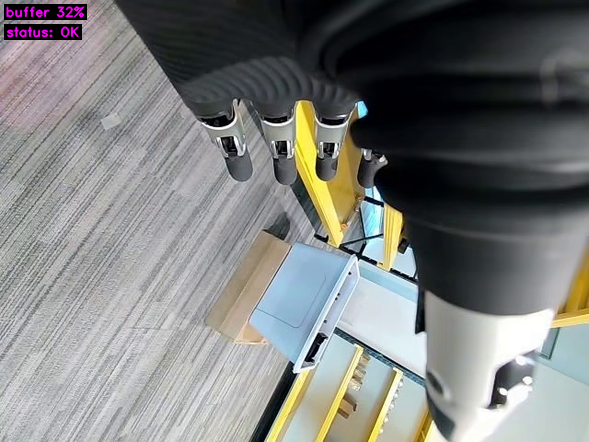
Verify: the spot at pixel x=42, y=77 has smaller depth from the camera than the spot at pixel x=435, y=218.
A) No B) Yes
A
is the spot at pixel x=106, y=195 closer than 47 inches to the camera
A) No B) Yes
B
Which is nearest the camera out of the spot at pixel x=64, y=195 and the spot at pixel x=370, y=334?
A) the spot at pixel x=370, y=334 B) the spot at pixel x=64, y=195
B
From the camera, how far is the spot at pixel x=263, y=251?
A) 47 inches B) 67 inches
A
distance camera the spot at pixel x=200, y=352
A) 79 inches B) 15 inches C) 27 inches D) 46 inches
D
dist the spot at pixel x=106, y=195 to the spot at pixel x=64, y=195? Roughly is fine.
3 inches
